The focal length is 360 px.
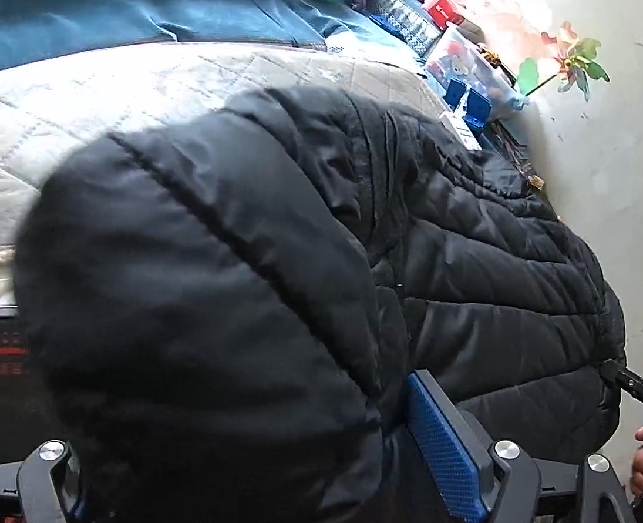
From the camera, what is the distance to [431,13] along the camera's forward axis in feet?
5.009

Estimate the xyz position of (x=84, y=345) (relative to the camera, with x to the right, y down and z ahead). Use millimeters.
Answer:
(-53, 19, 65)

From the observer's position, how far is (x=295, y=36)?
1.163 m

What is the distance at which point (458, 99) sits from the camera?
1305 mm

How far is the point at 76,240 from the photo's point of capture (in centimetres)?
7.1

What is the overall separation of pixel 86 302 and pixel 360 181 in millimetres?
129

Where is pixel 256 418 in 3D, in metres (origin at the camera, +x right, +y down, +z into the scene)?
(-0.015, 0.037, 0.077)

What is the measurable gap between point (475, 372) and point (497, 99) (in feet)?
4.985

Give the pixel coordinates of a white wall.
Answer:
(629, 163)

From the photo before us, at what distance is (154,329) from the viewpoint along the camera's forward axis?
0.231ft

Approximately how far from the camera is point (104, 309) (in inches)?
2.70

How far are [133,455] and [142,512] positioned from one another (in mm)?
17

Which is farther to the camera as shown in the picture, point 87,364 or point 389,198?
point 389,198

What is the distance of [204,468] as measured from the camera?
0.069m

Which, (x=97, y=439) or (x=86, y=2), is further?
(x=86, y=2)

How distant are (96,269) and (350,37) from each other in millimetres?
1641

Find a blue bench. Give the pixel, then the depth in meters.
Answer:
(41, 27), 0.610 meters

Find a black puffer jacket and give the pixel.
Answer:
[218, 292]

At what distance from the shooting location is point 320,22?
132.1cm
